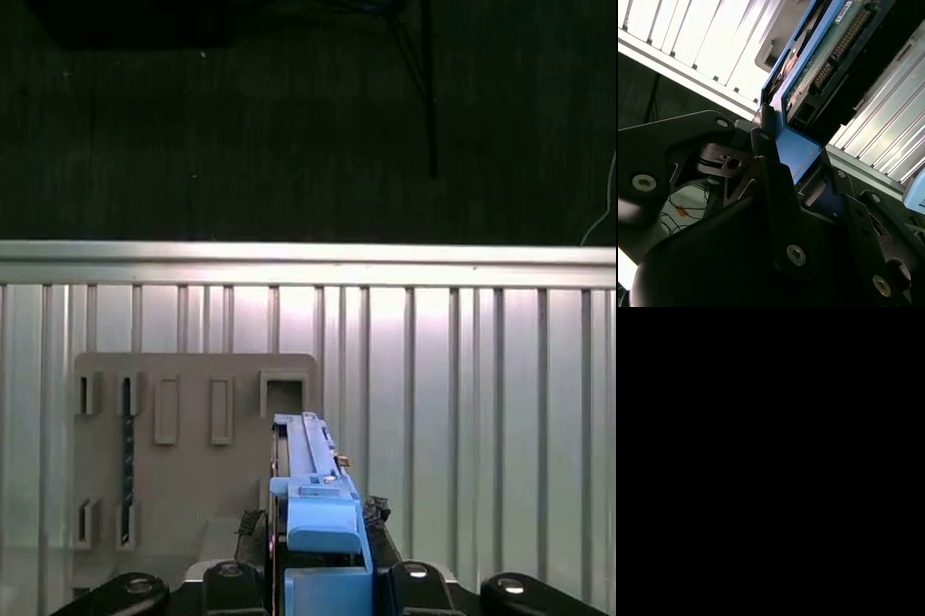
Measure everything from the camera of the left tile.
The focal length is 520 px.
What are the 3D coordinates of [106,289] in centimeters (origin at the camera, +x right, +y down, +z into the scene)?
(-17.5, -1.5, 44.5)

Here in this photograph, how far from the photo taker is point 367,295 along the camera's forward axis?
1.520 ft

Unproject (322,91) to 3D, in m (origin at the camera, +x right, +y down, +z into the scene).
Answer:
(0.033, -0.525, 1.276)

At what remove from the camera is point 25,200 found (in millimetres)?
1224

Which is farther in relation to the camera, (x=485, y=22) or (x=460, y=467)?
(x=485, y=22)

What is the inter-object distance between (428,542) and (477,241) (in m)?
0.959

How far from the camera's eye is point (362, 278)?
462 millimetres

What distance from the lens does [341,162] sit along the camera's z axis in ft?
4.176

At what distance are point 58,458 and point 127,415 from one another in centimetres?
8.1

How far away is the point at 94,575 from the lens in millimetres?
405

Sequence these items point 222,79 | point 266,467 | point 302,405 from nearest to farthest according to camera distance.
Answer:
point 302,405, point 266,467, point 222,79

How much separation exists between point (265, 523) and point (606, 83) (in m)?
1.543

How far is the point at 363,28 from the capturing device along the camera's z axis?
128.8 centimetres

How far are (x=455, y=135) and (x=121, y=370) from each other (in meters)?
1.111

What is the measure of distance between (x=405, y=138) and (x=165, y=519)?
1096 mm

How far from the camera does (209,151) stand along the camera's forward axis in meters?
1.254

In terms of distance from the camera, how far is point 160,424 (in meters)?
0.429

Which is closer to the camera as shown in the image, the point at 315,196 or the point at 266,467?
the point at 266,467

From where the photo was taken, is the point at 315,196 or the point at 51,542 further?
the point at 315,196

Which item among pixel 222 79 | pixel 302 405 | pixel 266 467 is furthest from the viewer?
pixel 222 79

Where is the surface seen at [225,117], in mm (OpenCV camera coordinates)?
(-200, -462, 1259)

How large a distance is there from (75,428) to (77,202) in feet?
3.104

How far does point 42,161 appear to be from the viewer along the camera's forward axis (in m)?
1.228
